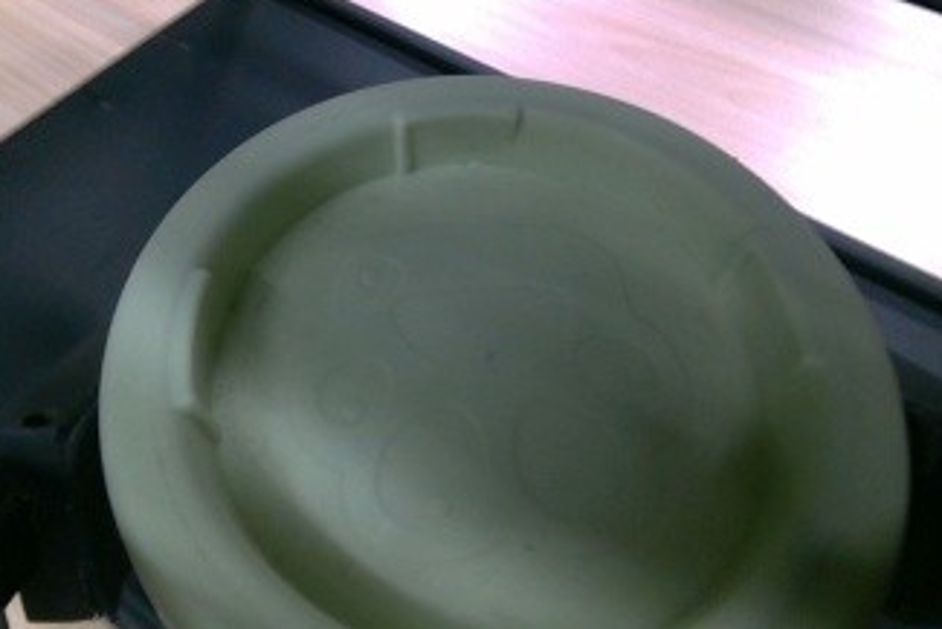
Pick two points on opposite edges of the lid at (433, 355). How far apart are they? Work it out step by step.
Real span ≈ 8.2 cm
Opposite edges: (108, 355), (885, 355)
Span in pixels = 885 - 108 = 777 px
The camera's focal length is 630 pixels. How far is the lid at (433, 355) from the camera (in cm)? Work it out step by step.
Depth = focal length · real span / span in pixels = 630 · 8.2 / 777 = 6.6 cm
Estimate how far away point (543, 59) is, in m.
0.26
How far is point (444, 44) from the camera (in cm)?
23.8
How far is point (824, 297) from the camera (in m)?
0.07
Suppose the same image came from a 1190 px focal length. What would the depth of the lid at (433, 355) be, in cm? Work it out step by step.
Depth = focal length · real span / span in pixels = 1190 · 8.2 / 777 = 12.6 cm
